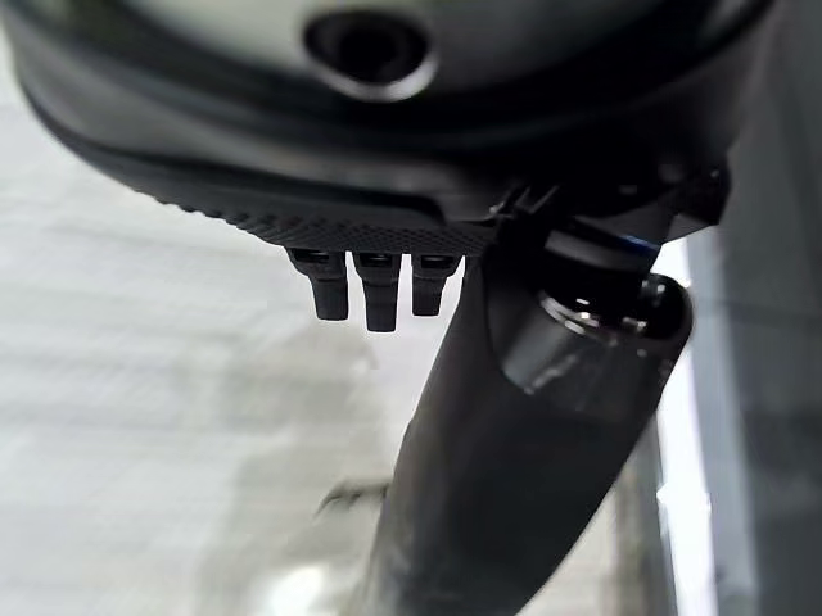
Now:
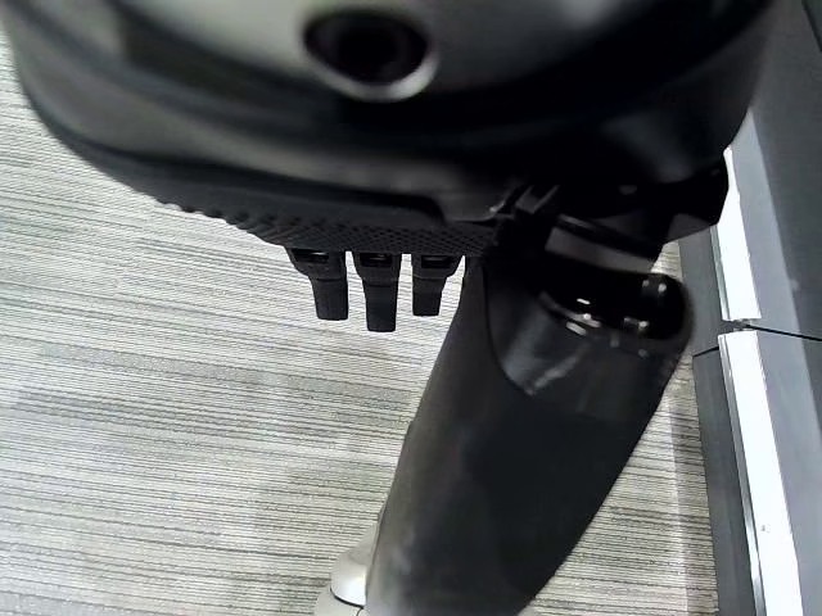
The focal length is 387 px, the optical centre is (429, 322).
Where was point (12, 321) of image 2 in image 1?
out of view
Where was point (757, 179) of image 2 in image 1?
hidden
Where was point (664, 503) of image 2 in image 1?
hidden
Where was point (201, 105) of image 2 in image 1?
on the gripper
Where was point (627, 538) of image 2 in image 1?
hidden
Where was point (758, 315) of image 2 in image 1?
[694, 283]
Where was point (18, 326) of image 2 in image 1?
out of view
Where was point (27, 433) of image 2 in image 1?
out of view
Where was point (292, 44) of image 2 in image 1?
on the gripper
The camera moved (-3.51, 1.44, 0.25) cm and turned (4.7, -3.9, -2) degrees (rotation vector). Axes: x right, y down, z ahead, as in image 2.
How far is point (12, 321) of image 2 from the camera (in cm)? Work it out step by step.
Match in image 1: out of view, so can't triangulate
Depth ~ 54.2 cm
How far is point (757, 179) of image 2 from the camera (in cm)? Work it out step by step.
Match in image 1: hidden, so can't triangulate
Depth ~ 64.2 cm
